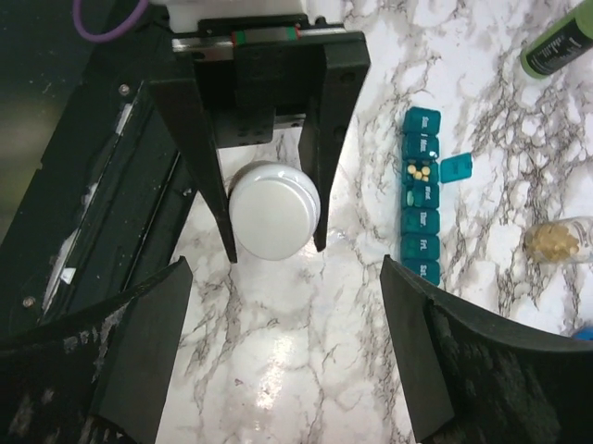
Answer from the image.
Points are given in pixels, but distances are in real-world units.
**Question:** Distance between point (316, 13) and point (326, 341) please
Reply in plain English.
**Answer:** A straight line from point (316, 13) to point (326, 341) would be 39.0 centimetres long.

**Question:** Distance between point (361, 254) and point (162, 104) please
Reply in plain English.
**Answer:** A straight line from point (361, 254) to point (162, 104) would be 29.6 centimetres long.

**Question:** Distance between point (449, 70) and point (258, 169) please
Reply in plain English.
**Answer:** A straight line from point (449, 70) to point (258, 169) would be 38.3 centimetres long.

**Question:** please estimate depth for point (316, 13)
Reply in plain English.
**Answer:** The distance between the lens and point (316, 13) is 44.4 centimetres.

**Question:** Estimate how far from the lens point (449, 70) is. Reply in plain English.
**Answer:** The camera is separated from point (449, 70) by 45.8 centimetres.

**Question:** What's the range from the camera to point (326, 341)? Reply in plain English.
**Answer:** Point (326, 341) lies at roughly 39.1 centimetres from the camera.

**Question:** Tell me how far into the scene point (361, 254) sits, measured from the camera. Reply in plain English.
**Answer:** The distance from the camera to point (361, 254) is 40.9 centimetres.

